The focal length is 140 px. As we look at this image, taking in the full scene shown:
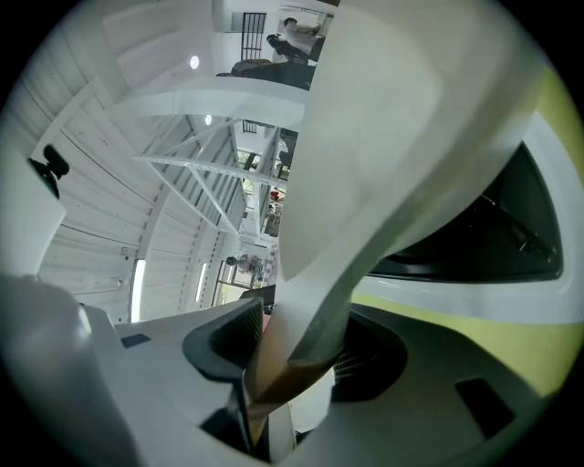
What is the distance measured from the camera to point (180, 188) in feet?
3.707

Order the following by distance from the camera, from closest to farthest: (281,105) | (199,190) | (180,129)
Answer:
(281,105) → (180,129) → (199,190)

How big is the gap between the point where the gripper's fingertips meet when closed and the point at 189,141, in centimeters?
113.5

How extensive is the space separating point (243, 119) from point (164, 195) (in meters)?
2.134

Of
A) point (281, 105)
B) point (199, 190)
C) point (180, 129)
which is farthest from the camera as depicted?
point (199, 190)

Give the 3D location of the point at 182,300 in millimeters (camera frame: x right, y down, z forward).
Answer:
(-3137, 1968, 3178)

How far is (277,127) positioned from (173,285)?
4.028 meters

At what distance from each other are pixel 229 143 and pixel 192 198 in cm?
79.0

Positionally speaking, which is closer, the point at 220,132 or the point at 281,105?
the point at 281,105

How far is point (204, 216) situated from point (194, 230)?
2.222 m

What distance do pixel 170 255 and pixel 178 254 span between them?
338 millimetres

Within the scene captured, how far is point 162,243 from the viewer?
2.203m

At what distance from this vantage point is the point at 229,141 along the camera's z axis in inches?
43.01

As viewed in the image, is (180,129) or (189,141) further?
(180,129)

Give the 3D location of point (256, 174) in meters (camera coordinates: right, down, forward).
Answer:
(-0.191, -0.330, 0.733)

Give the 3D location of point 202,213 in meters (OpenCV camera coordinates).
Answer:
(-1.248, -0.271, 1.742)

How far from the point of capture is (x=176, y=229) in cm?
261.1

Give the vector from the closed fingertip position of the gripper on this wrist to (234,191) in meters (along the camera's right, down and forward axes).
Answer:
(-0.731, -0.599, 1.610)

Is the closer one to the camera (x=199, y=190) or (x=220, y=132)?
(x=220, y=132)

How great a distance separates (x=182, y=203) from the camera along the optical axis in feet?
8.651

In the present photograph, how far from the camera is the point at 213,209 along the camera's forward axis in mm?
2123

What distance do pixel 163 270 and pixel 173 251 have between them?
1.656 feet

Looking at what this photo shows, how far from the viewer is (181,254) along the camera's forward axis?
9.821 ft

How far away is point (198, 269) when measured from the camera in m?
3.715

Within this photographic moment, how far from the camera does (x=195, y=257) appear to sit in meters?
3.531
